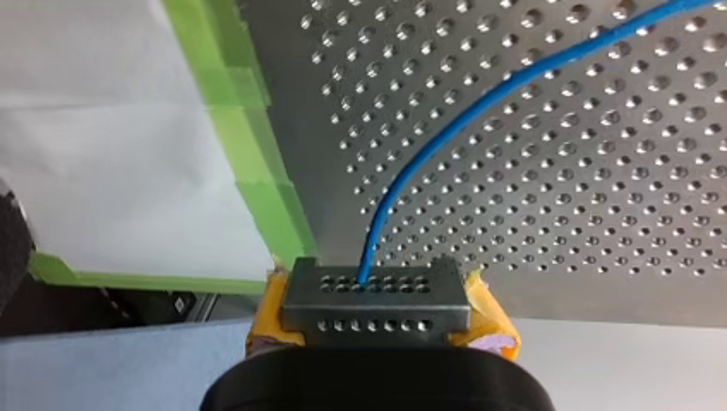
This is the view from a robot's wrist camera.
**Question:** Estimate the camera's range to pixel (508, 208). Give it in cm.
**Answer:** 33.8

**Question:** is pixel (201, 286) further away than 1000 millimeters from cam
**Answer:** No.

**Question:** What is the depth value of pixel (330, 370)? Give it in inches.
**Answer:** 3.2

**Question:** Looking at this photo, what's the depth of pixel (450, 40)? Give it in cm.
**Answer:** 25.9

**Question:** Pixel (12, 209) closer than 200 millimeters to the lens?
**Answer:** No.

